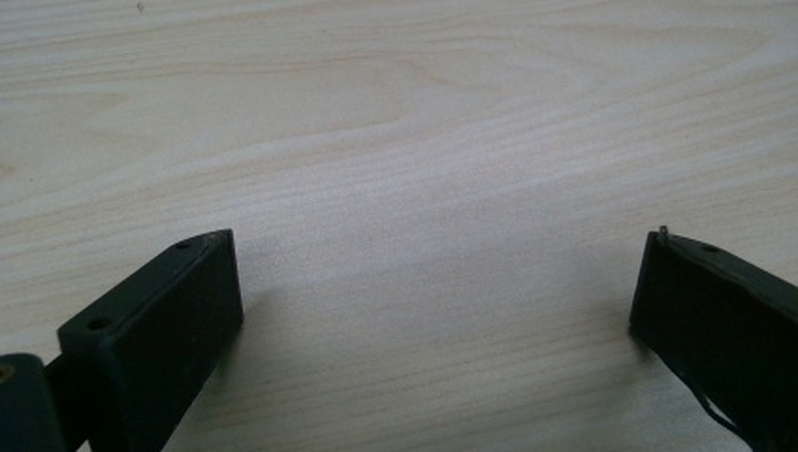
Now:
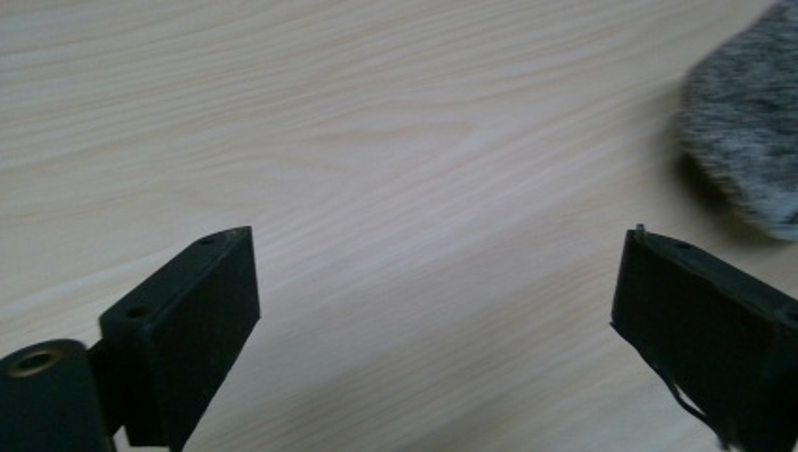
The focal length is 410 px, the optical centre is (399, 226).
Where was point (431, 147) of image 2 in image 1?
[715, 57]
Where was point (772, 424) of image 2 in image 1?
on the gripper
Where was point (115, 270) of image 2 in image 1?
[345, 134]
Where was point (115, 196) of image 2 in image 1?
[341, 59]
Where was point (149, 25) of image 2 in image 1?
out of view
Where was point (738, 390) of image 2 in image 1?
on the gripper
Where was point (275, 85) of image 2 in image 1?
out of view
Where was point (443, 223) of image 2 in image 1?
[737, 147]
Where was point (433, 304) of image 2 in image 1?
[731, 240]
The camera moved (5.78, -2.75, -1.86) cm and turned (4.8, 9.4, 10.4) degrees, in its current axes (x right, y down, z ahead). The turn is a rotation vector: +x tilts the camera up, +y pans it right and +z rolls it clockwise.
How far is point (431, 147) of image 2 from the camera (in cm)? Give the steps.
Same point in image 1: (715, 57)
Lens distortion: small
Without the rotation = (715, 57) rotated by (-4.8, -9.4, -10.4) degrees = (584, 68)
Disparity in x = 584 - 431 = 153 px
Pixels from centre = 584 - 399 = 185 px
Depth = (focal length * move right - pixels from centre * move ahead) / disparity = (410 * 5.78 - 185 * (-1.86)) / 153 = (2369.8 - (-344.1)) / 153 = 2713.9 / 153 = 17.7 cm
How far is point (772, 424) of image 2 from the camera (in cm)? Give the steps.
Same point in image 1: it moves with the camera, so can't triangulate
Estimated depth ≈ 6.3 cm
